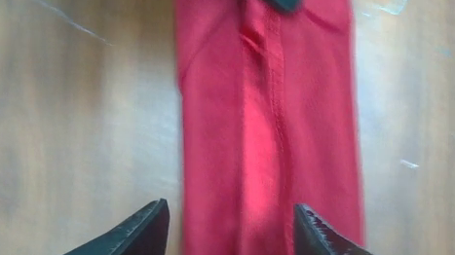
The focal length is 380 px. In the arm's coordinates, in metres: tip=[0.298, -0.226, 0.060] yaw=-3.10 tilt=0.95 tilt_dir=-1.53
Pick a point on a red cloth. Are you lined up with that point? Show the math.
Red cloth: at (267, 84)
Spot straight below the gripper: (232, 208)
Offset right in the picture ≈ 0.017 m
Offset up in the picture ≈ 0.060 m
Picture right, in the arm's axes = (cos(yaw), sin(yaw)) = (cos(-3.10), sin(-3.10)) = (-0.999, -0.042)
Picture up, in the arm's axes = (-sin(yaw), cos(yaw)) = (0.042, -0.999)
Move = offset right × picture right + offset up × picture up = 0.017 × (-0.999, -0.042) + 0.060 × (0.042, -0.999) = (-0.014, -0.061) m
Target = tip + move = (0.298, -0.226) + (-0.014, -0.061) = (0.284, -0.287) m
Length of the move = √((-0.014)² + (-0.061)²) = 0.063 m
Lined up (within 0.02 m)? 0.063 ≥ 0.02, so no
